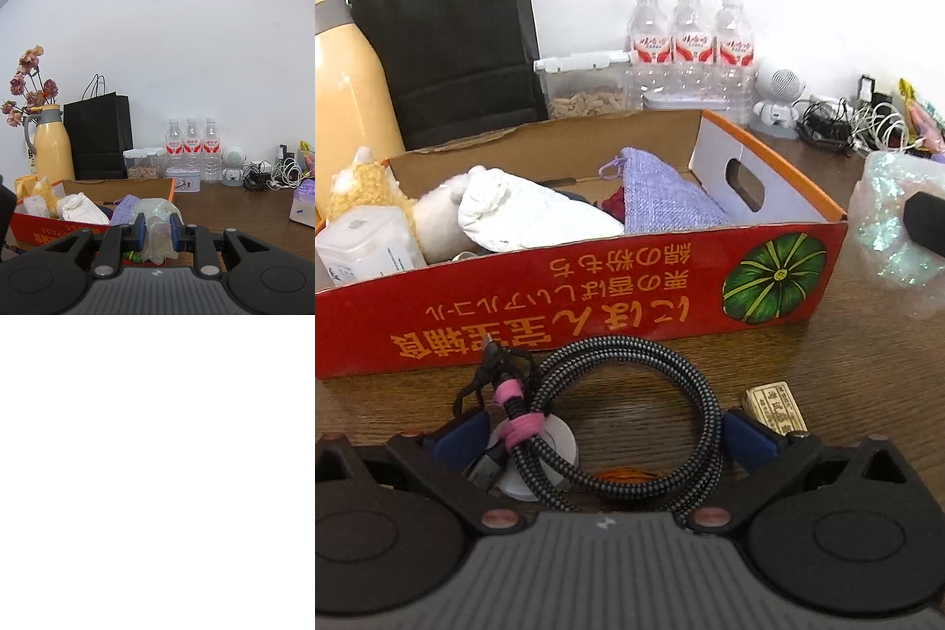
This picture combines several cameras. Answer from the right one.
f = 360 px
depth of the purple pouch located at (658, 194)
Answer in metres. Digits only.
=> 0.225
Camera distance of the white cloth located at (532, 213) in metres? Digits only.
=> 0.198
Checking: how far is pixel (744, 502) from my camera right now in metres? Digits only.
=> 0.065
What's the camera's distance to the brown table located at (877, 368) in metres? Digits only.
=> 0.176
